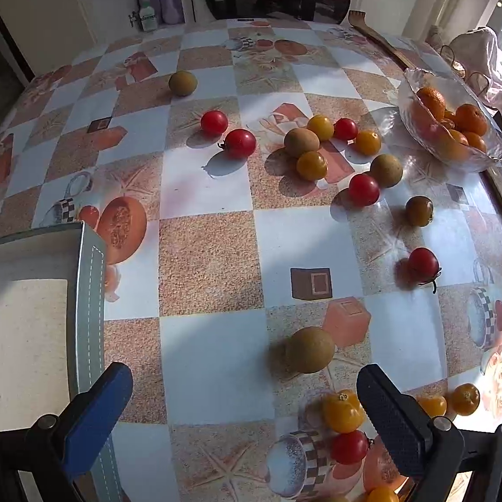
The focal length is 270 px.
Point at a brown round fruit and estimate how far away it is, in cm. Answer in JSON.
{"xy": [310, 350], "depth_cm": 13.3}
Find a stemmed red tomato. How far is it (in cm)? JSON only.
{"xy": [422, 263], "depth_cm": 14.7}
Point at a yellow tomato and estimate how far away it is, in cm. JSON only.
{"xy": [343, 410], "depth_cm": 12.7}
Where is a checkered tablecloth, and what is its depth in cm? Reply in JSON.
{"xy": [209, 259], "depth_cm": 16.7}
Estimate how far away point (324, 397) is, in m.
0.145
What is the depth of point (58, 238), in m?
0.150
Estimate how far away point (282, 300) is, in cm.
16.0
